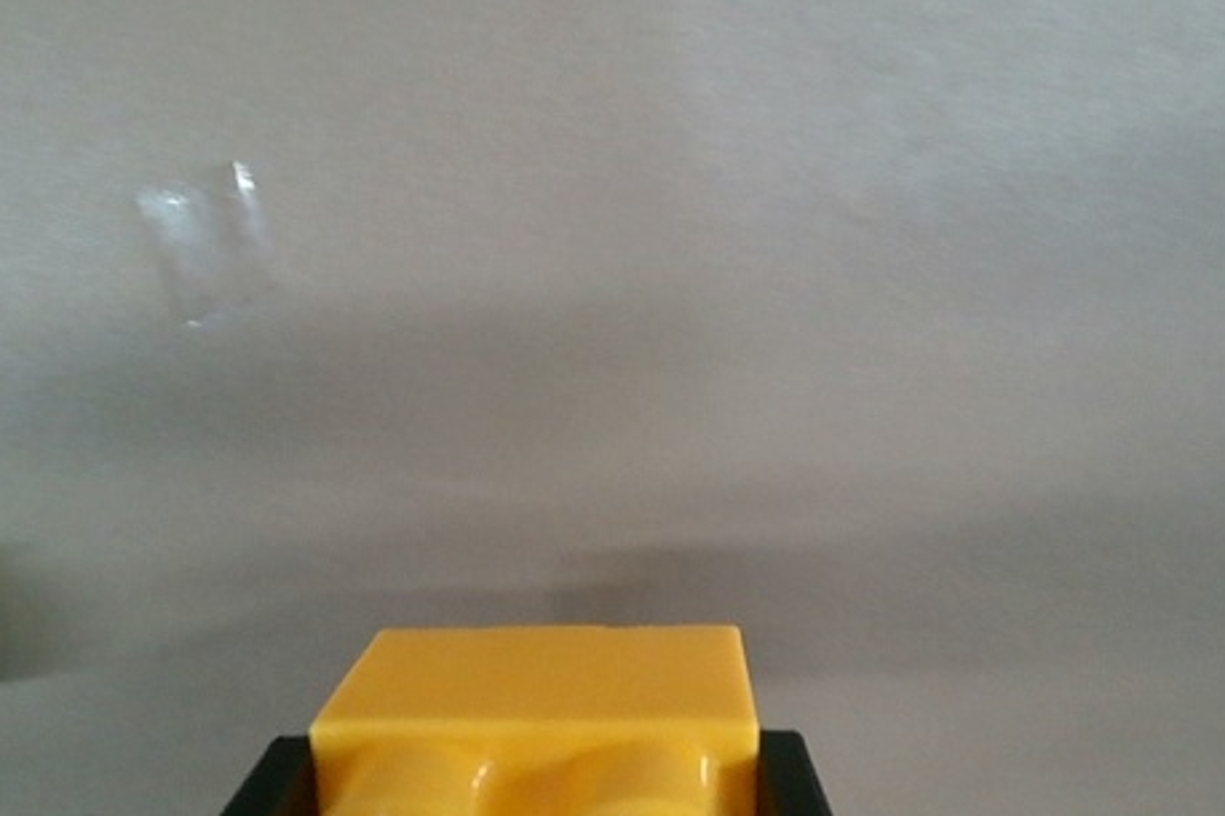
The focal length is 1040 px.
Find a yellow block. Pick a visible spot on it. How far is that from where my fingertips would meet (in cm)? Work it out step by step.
Where the fingertips would meet: pixel (539, 778), depth ≈ 16.4 cm
Yellow block: pixel (557, 774), depth ≈ 14.1 cm
Ahead = object depth − fingertip depth = 14.1 − 16.4 = -2.3 cm
Right of the fingertips ≈ 0.4 cm
Down from the fingertips ≈ -0.9 cm
Distance = √(ahead² + right² + down²) = √((-2.3)² + 0.4² + (-0.9)²) = 2.5 cm
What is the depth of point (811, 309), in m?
0.217
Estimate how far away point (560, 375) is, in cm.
22.0
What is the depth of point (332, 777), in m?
0.145
